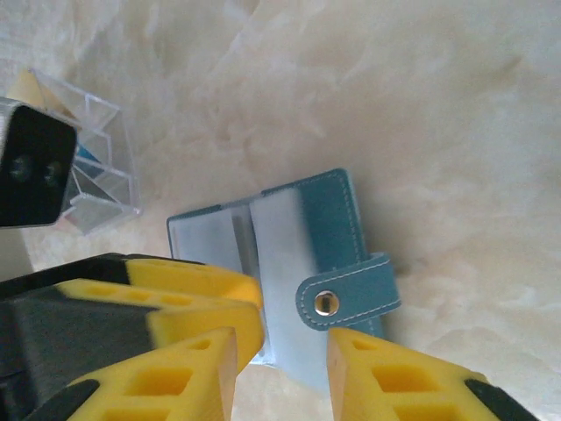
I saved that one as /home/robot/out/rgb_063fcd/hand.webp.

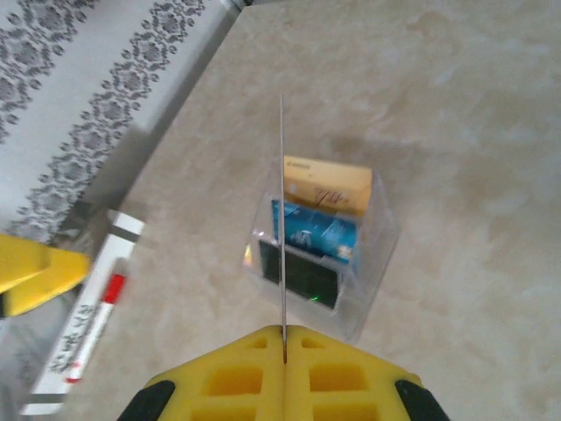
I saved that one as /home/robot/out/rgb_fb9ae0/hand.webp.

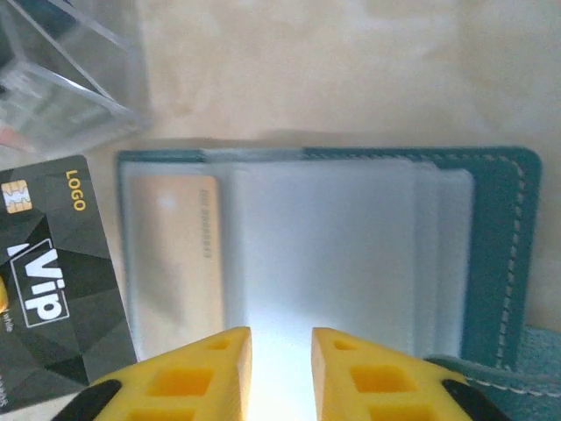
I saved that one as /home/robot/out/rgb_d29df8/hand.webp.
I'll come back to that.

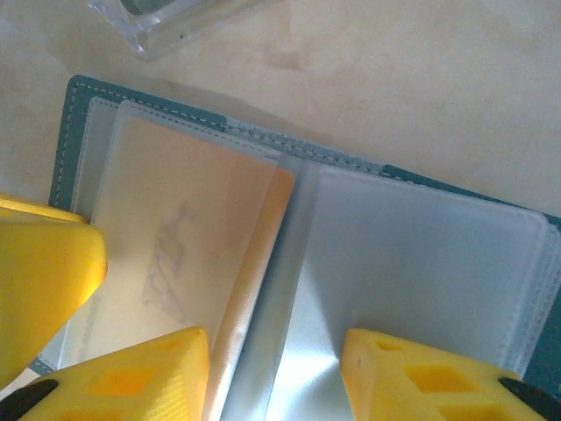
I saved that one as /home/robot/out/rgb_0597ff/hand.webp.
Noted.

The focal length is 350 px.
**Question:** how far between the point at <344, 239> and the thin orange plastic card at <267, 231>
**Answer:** About 2.0 centimeters apart.

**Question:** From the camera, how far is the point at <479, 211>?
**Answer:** The point at <479, 211> sits about 7.7 centimeters away.

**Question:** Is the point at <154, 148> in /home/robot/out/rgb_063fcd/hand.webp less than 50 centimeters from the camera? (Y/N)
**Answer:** Y

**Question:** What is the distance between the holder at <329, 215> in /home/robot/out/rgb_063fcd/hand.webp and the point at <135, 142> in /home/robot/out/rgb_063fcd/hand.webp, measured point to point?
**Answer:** About 20.4 centimeters.

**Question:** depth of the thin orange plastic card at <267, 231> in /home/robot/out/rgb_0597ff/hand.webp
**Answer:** Around 8.9 centimeters.

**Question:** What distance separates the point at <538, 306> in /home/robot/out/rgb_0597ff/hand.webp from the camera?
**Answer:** Roughly 7.6 centimeters.

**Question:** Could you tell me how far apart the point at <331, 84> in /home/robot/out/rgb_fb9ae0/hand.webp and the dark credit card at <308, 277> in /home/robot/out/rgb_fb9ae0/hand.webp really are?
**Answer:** 23.9 centimeters or so.

